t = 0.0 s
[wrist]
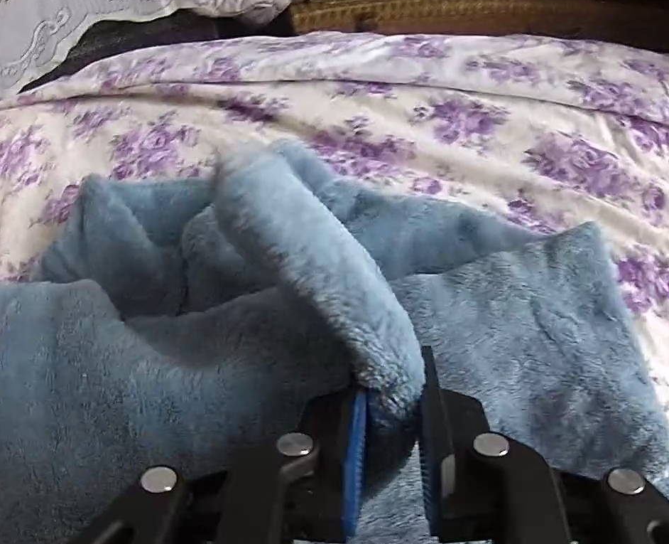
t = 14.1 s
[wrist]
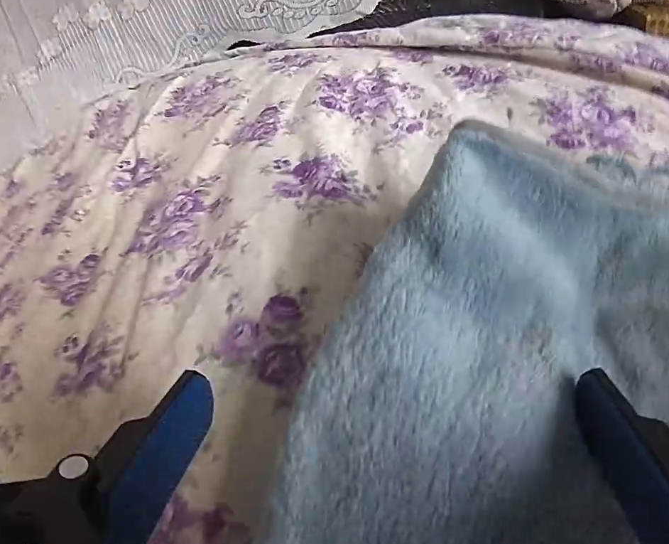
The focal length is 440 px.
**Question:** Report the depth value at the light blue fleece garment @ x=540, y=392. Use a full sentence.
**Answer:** The camera sees the light blue fleece garment @ x=540, y=392 at a depth of 98mm.

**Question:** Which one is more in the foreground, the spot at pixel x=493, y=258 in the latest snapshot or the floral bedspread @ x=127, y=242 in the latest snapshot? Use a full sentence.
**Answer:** From the camera's viewpoint, the closer of the spot at pixel x=493, y=258 in the latest snapshot and the floral bedspread @ x=127, y=242 in the latest snapshot is the spot at pixel x=493, y=258 in the latest snapshot.

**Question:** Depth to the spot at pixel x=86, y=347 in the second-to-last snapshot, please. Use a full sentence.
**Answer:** The spot at pixel x=86, y=347 in the second-to-last snapshot sits 149mm from the camera.

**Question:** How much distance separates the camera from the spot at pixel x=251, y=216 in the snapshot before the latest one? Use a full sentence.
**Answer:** Measured from the camera, the spot at pixel x=251, y=216 in the snapshot before the latest one is 98mm away.

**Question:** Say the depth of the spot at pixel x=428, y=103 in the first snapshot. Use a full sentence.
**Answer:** The camera sees the spot at pixel x=428, y=103 in the first snapshot at a depth of 294mm.

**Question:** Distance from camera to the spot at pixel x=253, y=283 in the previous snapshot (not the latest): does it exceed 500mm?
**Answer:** Nope.

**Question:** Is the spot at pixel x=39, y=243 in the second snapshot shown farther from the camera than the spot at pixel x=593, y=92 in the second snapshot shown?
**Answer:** Yep.

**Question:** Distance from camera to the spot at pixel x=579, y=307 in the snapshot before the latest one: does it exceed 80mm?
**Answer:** Yep.

